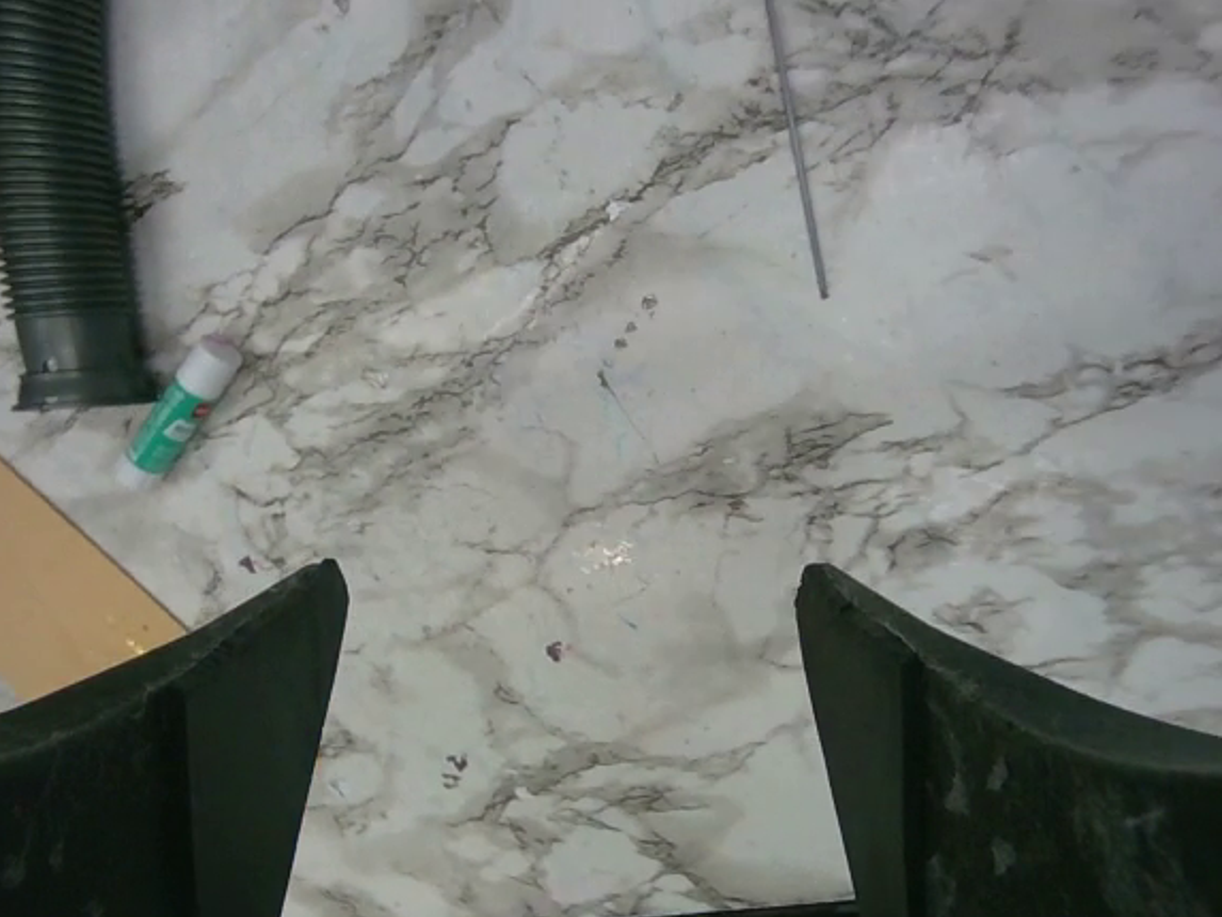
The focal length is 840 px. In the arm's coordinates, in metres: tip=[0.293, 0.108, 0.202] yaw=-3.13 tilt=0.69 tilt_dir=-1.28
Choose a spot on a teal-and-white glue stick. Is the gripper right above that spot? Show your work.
Teal-and-white glue stick: pixel (207, 369)
Spot straight below the gripper: (697, 426)
Error right in the image ≈ -0.206 m
Error up in the image ≈ 0.024 m
Image right, in the arm's axes = (cos(yaw), sin(yaw)) = (cos(-3.13), sin(-3.13)) = (-1.000, -0.012)
Image up, in the arm's axes = (-sin(yaw), cos(yaw)) = (0.012, -1.000)
Move = error right · image right + error up · image up = -0.206 · (-1.000, -0.012) + 0.024 · (0.012, -1.000) = (0.206, -0.022) m
Goal = tip + move = (0.293, 0.108) + (0.206, -0.022) = (0.499, 0.086) m
Distance to move = √(0.206² + (-0.022)²) = 0.207 m
Lined up (within 0.02 m)? 0.207 ≥ 0.02, so no
